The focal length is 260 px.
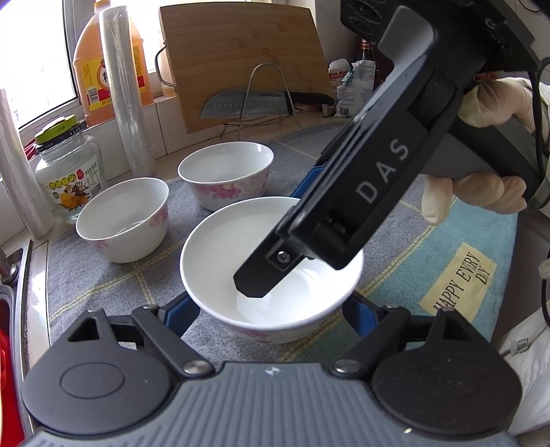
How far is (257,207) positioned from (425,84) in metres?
0.147

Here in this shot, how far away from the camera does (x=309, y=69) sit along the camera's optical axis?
1.554 feet

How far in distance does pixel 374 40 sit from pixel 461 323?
0.165 m

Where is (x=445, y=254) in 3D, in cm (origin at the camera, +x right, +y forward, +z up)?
(18.2, 22.4, -2.4)

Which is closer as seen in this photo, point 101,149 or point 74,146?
point 74,146

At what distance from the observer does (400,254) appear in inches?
9.04

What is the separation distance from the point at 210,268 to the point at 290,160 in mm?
274

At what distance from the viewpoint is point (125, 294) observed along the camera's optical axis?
0.206 meters

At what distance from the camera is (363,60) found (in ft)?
1.670

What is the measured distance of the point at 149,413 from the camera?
1.50 inches

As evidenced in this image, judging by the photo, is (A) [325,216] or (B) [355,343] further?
(B) [355,343]

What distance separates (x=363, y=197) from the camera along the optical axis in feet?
0.218

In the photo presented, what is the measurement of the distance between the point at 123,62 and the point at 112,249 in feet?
0.919

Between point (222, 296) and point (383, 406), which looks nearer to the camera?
point (383, 406)

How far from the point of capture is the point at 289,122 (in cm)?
54.7

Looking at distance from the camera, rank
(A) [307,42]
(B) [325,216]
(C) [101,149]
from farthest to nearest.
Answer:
1. (A) [307,42]
2. (C) [101,149]
3. (B) [325,216]

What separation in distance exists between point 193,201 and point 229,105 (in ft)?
0.656

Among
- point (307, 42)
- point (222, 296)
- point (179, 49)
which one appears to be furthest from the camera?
point (307, 42)

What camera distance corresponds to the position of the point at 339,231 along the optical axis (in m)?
0.070

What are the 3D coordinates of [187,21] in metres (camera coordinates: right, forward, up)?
(-0.144, 0.311, 0.360)

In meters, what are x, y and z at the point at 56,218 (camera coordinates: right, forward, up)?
(-0.366, 0.321, 0.022)

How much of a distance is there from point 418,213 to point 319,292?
195 mm

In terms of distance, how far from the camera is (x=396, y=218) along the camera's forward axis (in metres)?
0.270
